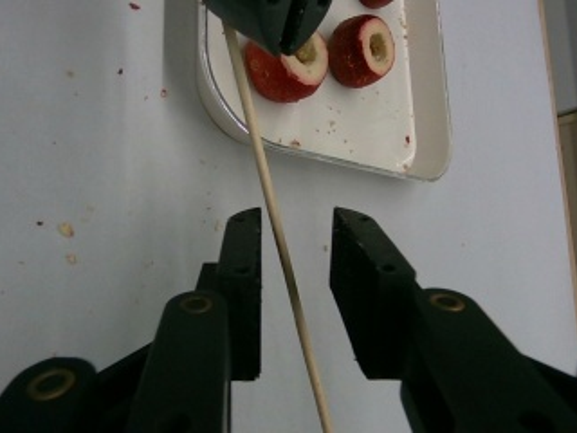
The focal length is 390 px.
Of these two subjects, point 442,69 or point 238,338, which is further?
point 442,69

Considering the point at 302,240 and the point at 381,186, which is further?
the point at 381,186

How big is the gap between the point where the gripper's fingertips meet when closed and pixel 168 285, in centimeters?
4.4

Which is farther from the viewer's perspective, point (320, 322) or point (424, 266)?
point (424, 266)

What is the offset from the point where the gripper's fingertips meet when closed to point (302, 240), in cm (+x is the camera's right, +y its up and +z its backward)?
(0.4, -0.4, -5.0)

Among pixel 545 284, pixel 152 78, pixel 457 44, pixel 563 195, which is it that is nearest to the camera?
pixel 152 78

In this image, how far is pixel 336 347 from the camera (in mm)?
168

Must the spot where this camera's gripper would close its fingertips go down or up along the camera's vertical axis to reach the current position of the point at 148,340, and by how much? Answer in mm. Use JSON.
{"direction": "down", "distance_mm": 31}

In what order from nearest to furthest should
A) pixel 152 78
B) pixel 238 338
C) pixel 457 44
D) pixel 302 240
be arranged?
pixel 238 338
pixel 152 78
pixel 302 240
pixel 457 44

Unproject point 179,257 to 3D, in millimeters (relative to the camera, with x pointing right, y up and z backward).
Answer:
(-36, -13, -127)

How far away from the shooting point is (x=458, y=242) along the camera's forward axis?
0.813 feet

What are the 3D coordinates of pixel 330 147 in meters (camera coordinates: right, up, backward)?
(0.019, 0.031, -0.177)

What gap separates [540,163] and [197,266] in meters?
0.346

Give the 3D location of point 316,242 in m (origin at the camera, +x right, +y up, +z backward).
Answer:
(0.012, -0.011, -0.168)

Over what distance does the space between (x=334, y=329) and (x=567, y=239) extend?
32.0 centimetres

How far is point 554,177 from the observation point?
38.0 centimetres

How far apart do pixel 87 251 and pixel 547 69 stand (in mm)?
459

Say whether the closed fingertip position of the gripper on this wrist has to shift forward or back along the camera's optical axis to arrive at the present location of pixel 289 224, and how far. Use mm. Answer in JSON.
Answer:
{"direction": "forward", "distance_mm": 47}

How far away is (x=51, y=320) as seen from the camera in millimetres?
100

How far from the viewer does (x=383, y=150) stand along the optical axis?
0.202 metres

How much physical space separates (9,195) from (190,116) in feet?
0.202

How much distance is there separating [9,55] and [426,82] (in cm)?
19.9

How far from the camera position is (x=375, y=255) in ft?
0.260

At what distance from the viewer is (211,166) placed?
13.9 cm

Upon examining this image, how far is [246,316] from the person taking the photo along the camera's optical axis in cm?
7.0

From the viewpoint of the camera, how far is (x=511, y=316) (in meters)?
0.283

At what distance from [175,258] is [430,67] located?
7.11 inches
